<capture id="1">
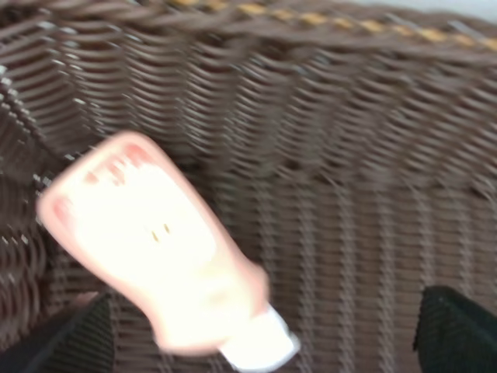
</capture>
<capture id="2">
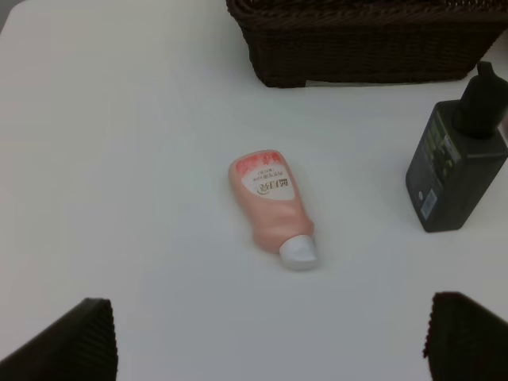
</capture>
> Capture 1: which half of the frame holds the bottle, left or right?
left
